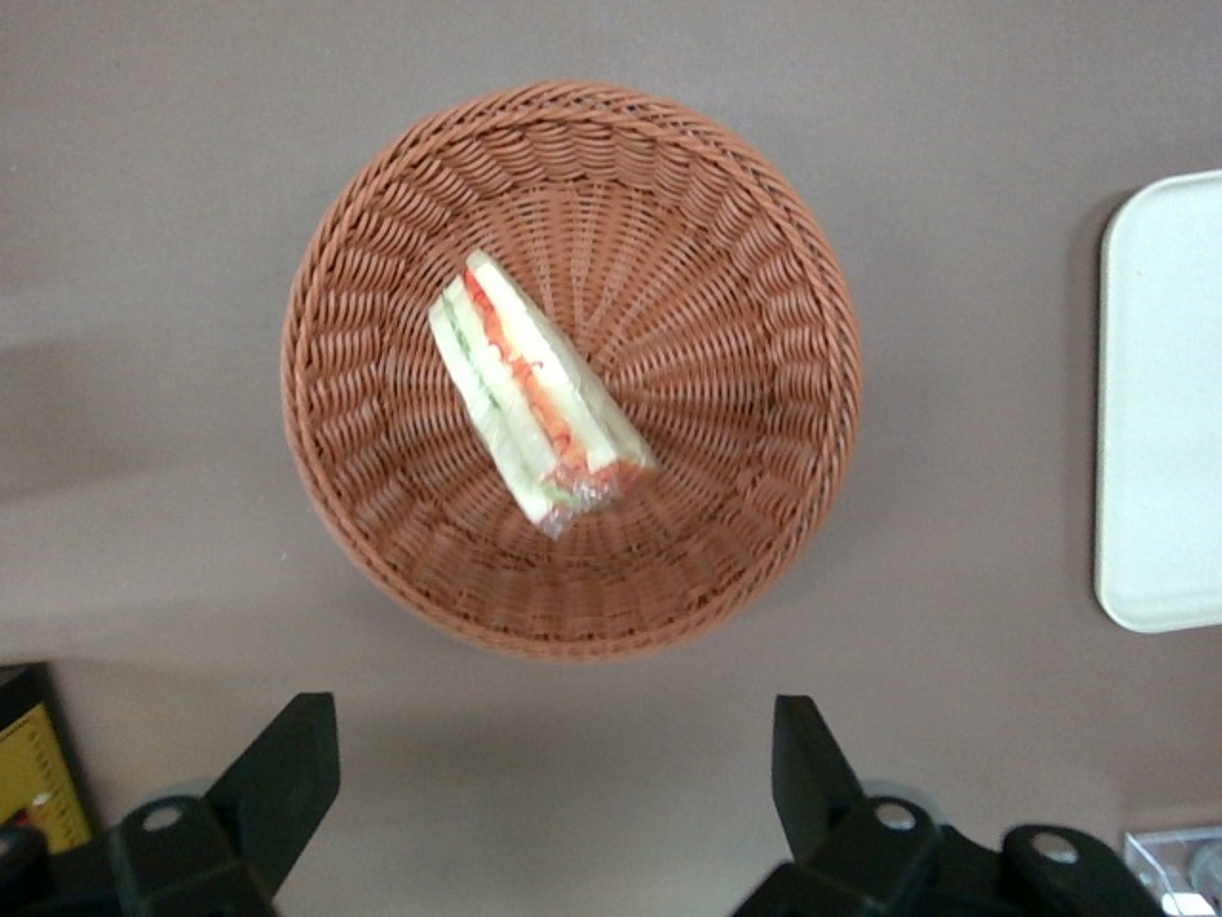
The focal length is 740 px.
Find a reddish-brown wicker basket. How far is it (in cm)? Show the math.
Location: (680, 262)
Edges: (283, 371), (858, 371)
Span in pixels = 858 - 283 = 575 px
Physical span ≈ 28.7 cm
Distance = focal length · physical span / span in pixels = 740 · 28.7 / 575 = 36.9 cm
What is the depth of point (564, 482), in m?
0.308
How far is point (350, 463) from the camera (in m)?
0.401
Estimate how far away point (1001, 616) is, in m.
0.463
